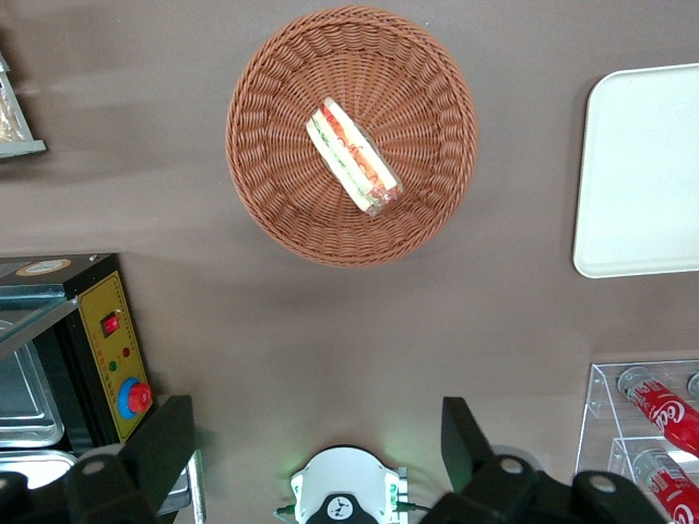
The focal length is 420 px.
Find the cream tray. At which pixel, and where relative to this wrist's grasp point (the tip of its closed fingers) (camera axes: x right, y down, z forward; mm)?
(644, 164), offset (389, -186, 379)

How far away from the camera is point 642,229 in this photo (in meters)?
0.572

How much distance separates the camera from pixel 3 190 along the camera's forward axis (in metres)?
0.579

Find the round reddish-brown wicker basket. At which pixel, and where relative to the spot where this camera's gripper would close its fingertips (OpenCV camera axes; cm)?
(273, 187), offset (-9.0, -15.7, 38.7)

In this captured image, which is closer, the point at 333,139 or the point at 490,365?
the point at 333,139

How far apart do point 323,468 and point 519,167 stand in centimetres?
54.0

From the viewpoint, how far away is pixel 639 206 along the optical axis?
56.2 centimetres

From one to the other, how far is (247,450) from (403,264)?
0.427m

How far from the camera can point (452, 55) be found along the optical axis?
50.4cm

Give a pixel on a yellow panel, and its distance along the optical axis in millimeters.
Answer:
[109, 350], 573 millimeters

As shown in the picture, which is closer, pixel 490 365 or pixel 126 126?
pixel 126 126

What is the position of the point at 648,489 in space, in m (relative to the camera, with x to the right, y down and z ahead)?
(0.418, 0.314, 0.596)

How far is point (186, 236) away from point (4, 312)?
22.2 cm

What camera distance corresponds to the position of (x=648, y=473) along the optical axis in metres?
0.598

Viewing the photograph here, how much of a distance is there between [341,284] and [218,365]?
24.0 cm

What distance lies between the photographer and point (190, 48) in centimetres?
50.9

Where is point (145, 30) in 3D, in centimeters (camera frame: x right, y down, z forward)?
(-24.8, -28.5, 50.4)

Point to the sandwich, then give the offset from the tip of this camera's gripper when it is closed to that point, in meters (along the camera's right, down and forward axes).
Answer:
[353,155], offset (0.013, -0.174, 0.294)

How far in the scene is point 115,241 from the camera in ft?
1.969

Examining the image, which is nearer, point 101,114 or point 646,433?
point 101,114

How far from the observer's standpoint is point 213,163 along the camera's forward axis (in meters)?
0.557
